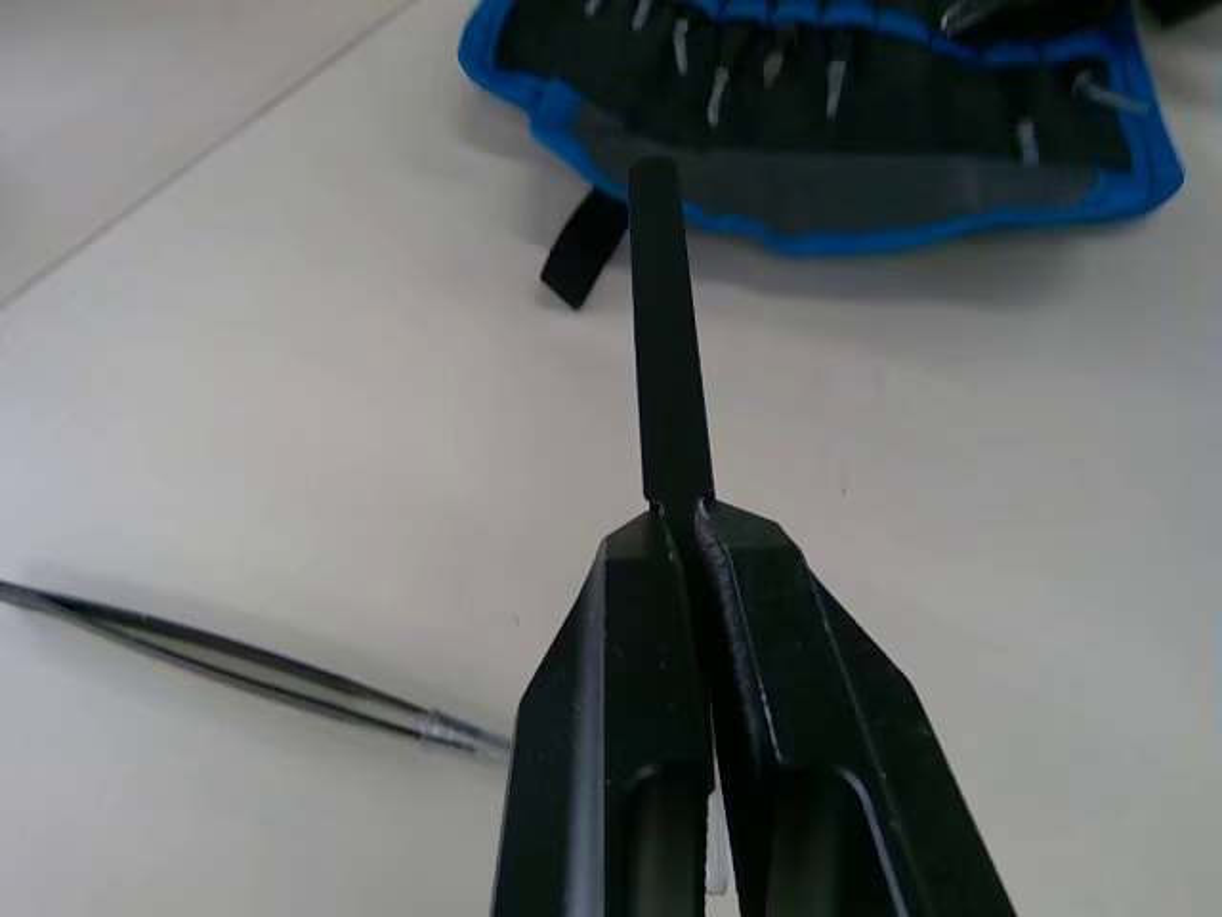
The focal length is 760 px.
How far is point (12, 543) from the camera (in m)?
0.164
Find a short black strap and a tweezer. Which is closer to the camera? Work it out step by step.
Short black strap: at (596, 228), depth ≈ 20.8 cm
Tweezer: at (294, 682), depth ≈ 14.5 cm
Depths: 14.5 < 20.8
Answer: tweezer
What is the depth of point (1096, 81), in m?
0.242
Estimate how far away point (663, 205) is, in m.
0.121
